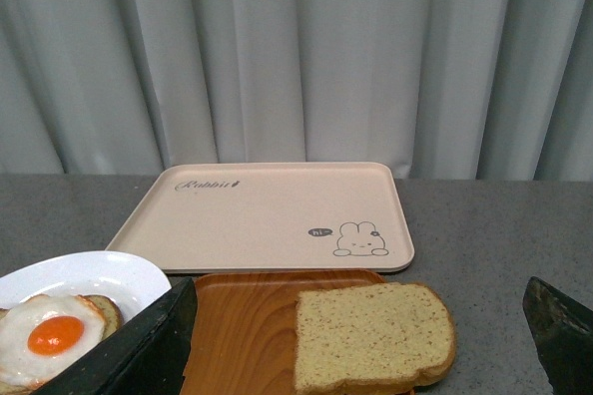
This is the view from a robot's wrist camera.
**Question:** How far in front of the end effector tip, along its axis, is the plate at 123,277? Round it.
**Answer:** Roughly 25 cm ahead of the tips.

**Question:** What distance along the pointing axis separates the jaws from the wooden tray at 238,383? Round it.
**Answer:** Looks like 14 cm.

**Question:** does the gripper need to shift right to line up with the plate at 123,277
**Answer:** No.

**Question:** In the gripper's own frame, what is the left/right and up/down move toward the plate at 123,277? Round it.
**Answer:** Move 22 cm left and 22 cm down.

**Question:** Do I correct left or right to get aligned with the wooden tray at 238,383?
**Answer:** Left, that's it.

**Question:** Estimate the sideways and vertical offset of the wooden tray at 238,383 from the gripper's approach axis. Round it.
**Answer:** Shift 8 cm left and 24 cm down.

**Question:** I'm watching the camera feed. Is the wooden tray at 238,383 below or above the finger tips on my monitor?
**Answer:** In the picture, the wooden tray at 238,383 is below the finger tips.

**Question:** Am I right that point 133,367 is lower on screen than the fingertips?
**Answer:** Yes.

